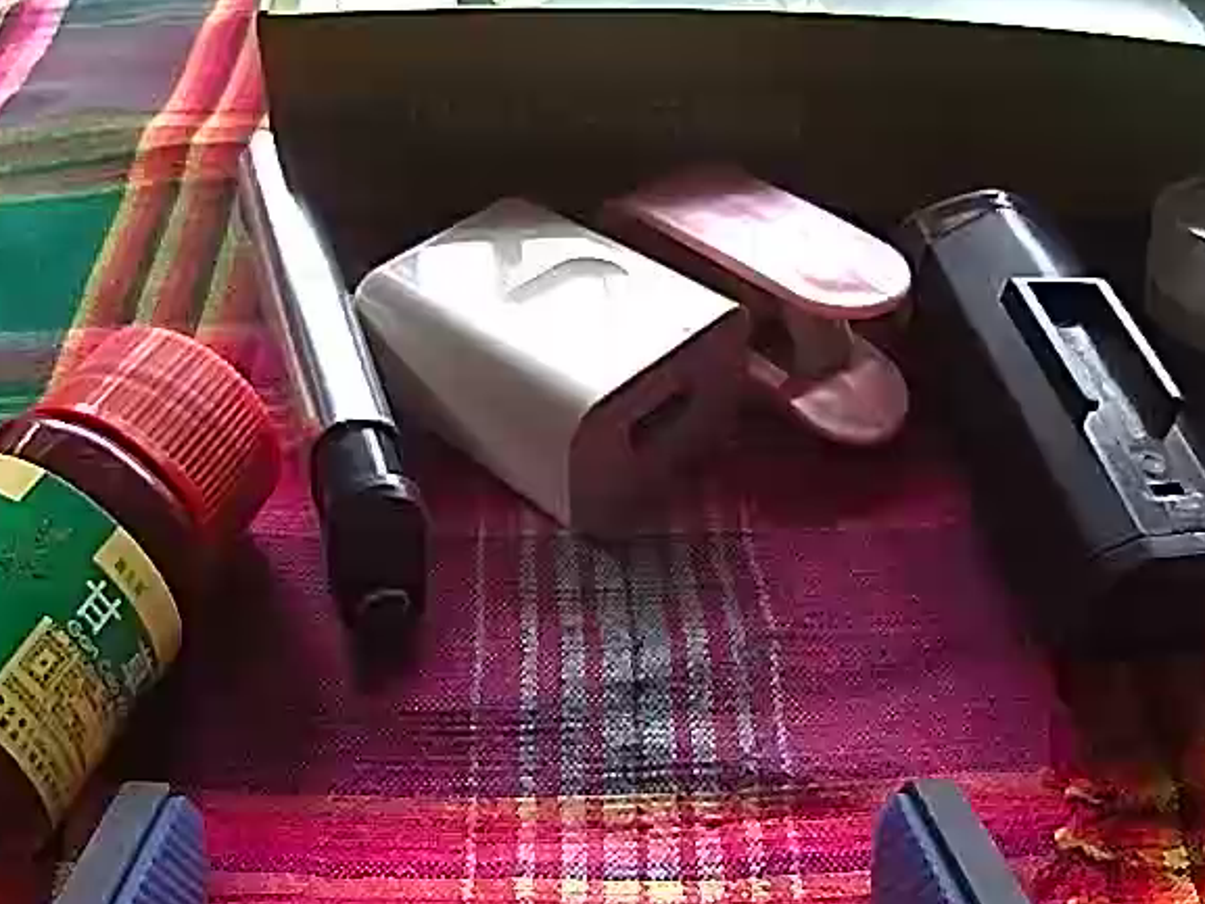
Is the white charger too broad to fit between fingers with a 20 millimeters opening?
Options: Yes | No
Yes

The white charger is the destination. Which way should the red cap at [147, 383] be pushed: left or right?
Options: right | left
right

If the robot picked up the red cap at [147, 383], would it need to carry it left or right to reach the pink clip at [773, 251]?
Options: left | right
right

